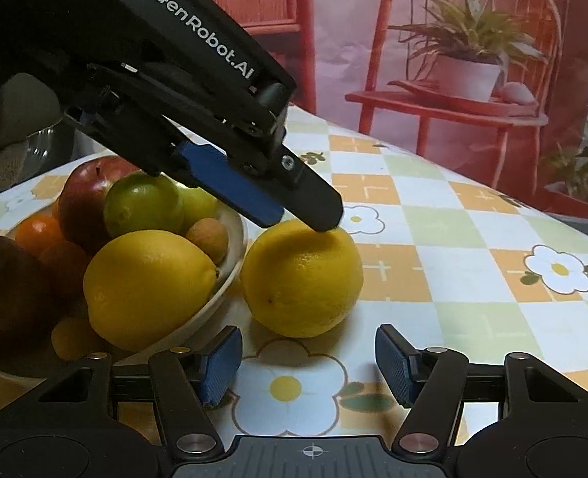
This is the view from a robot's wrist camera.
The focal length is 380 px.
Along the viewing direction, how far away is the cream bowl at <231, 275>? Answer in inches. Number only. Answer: 7.3
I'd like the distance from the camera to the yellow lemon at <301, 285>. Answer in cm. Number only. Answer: 15.6
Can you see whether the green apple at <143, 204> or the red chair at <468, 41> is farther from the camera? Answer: red chair
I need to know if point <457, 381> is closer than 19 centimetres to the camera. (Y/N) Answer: Y.
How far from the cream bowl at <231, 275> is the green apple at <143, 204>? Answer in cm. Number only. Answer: 5.8
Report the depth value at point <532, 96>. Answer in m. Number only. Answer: 0.660
